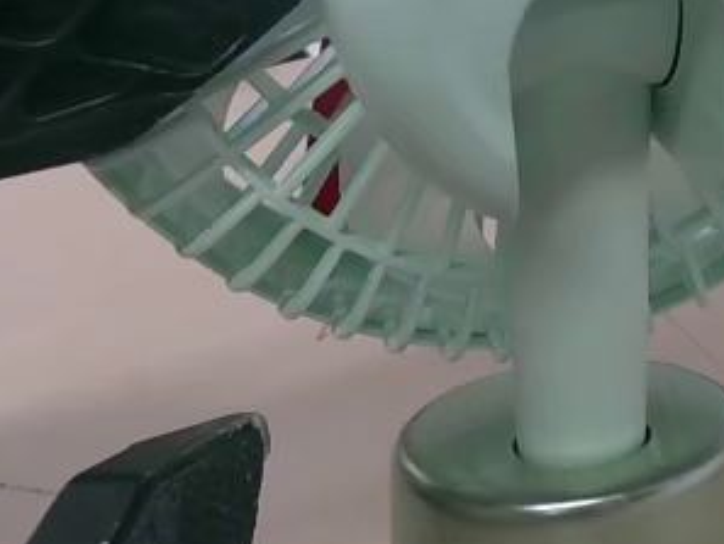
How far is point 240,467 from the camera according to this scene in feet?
0.307

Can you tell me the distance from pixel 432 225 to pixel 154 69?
52 millimetres

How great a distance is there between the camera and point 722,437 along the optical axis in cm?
13.7

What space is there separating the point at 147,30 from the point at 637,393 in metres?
0.082

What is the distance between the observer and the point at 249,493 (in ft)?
0.315

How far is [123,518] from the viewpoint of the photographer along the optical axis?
7.0cm

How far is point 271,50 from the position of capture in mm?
106

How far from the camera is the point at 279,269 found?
0.137m

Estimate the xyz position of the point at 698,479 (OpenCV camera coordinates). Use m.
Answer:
(0.049, 0.030, 0.131)

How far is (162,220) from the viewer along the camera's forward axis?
12.6 centimetres

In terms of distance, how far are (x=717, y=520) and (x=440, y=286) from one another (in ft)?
0.182

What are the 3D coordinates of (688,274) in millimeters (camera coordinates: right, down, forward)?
(54, 0, 152)

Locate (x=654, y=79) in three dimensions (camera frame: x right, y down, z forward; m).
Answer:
(0.030, -0.020, 0.098)

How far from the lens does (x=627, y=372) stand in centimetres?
13.3

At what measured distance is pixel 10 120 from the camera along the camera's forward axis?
0.096 m

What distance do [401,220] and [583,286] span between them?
2.9cm
